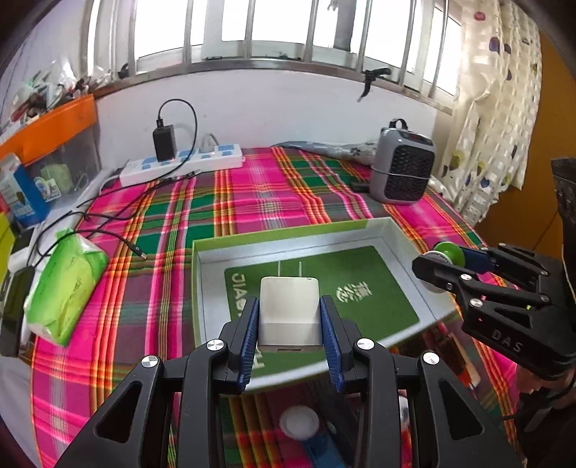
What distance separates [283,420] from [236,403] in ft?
0.14

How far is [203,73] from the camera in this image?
1.166 feet

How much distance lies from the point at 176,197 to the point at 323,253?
0.25 meters

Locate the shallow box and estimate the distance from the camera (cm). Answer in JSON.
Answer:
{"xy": [403, 237], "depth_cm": 24.9}

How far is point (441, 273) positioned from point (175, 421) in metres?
0.22

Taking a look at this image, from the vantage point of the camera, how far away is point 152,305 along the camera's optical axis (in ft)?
0.62

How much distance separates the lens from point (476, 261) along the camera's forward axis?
130 millimetres

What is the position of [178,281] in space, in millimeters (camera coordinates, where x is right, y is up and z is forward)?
(-116, -39, 214)

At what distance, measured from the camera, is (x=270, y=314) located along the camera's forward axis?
107 millimetres

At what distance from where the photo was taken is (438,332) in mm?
191

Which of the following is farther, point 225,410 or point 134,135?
point 134,135

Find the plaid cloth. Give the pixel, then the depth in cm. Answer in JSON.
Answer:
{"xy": [251, 190], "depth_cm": 34.6}

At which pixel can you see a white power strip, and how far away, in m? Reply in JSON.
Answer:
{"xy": [204, 163], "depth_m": 0.378}

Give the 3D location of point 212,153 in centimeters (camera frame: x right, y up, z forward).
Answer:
(-14.8, 18.1, 39.5)

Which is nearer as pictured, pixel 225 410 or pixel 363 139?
pixel 225 410

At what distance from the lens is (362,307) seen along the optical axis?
0.21 meters

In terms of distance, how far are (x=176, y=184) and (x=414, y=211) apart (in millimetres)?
434

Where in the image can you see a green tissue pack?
(61,284)

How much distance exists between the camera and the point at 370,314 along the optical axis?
20.5cm

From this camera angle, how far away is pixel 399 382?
6.0 centimetres

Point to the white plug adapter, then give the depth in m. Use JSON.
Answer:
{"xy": [289, 313], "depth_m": 0.109}

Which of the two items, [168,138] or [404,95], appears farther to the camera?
[404,95]
